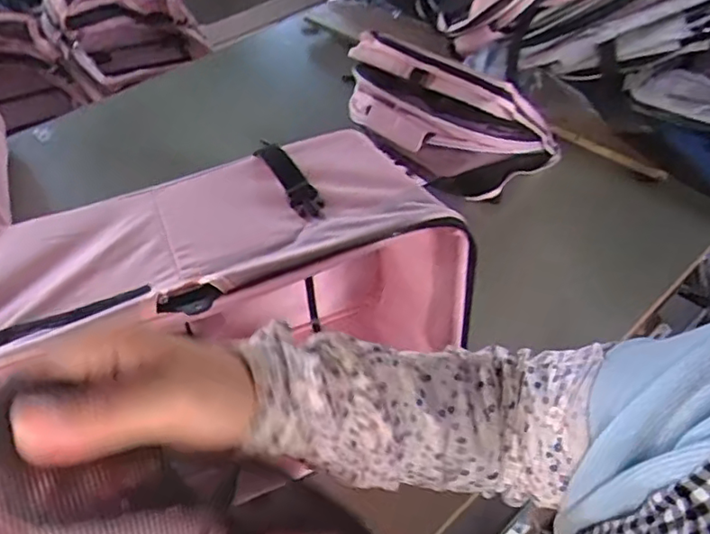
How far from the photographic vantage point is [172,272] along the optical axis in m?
0.53

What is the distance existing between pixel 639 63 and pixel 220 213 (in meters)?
0.64

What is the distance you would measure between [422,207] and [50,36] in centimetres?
148.3

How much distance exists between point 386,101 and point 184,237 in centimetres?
56.4

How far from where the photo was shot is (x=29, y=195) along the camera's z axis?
119.9 cm

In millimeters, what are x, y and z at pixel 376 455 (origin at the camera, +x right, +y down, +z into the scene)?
(12, 102, 320)

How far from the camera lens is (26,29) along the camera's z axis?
1601 millimetres

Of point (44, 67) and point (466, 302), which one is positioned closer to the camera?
point (466, 302)

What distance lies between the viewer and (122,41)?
166.2cm

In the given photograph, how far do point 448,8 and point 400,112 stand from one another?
25.6cm

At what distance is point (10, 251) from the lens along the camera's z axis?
579mm

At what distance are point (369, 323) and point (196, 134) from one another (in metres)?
0.63

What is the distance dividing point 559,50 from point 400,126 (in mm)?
267

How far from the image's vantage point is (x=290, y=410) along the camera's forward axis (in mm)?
284

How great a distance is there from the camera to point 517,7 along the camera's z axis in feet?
2.84

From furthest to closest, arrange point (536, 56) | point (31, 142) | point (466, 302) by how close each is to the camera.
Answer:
point (31, 142)
point (536, 56)
point (466, 302)

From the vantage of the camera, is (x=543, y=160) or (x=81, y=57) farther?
(x=81, y=57)

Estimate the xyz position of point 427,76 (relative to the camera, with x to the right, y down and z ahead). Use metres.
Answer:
(0.118, -0.309, 0.967)

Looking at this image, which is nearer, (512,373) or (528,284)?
(512,373)

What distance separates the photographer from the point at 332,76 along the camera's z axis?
133.5 cm

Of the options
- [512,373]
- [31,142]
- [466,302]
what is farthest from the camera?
[31,142]

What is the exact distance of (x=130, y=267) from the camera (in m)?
0.54

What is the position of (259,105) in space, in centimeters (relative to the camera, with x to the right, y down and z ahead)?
(-20.5, -34.3, 127.0)
